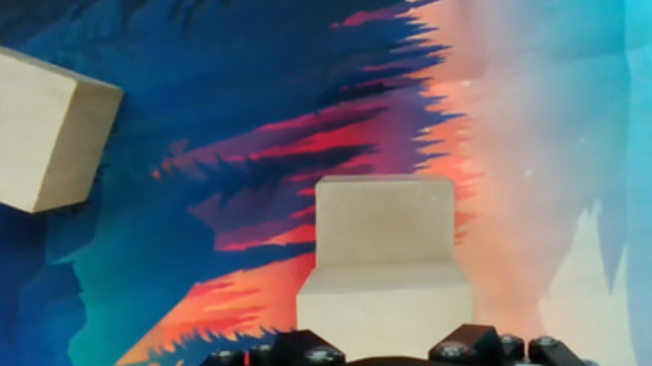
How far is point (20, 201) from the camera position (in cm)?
32.6

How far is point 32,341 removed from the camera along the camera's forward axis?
39.0cm

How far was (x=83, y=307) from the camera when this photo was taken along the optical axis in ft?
1.270

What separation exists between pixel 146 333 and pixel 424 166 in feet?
0.531

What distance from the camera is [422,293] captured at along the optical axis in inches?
9.64

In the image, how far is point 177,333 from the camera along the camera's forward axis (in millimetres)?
386

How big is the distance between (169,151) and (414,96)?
0.410 feet

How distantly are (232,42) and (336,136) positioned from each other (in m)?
0.070

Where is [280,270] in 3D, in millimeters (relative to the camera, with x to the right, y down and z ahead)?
(-23, 44, 381)

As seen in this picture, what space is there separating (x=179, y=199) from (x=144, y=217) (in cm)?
1.9

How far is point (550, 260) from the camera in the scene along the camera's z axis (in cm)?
37.3

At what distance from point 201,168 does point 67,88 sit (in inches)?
3.17

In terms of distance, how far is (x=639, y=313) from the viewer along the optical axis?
37.2cm

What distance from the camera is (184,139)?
0.379 m

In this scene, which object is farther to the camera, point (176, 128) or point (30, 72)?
point (176, 128)

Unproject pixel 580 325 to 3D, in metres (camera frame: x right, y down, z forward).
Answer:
(0.129, 0.072, 0.374)

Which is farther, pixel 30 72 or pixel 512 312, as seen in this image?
pixel 512 312

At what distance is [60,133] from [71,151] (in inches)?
0.79

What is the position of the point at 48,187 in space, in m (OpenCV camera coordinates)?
(-0.118, 0.002, 0.333)

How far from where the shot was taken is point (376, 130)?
373mm
